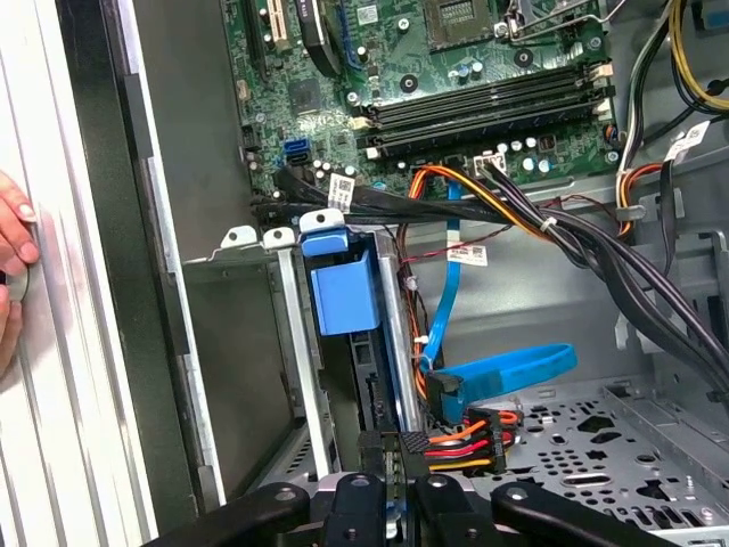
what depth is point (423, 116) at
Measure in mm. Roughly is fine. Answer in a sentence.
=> Seen from the camera, point (423, 116) lies at a depth of 296mm.
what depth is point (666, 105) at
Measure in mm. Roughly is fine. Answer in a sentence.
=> Seen from the camera, point (666, 105) lies at a depth of 285mm.
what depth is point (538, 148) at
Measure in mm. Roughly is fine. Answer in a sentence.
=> Seen from the camera, point (538, 148) lies at a depth of 289mm.
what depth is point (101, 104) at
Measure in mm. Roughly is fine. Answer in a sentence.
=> Seen from the camera, point (101, 104) lies at a depth of 165mm.
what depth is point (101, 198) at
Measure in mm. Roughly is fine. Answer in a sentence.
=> Seen from the camera, point (101, 198) lies at a depth of 168mm.
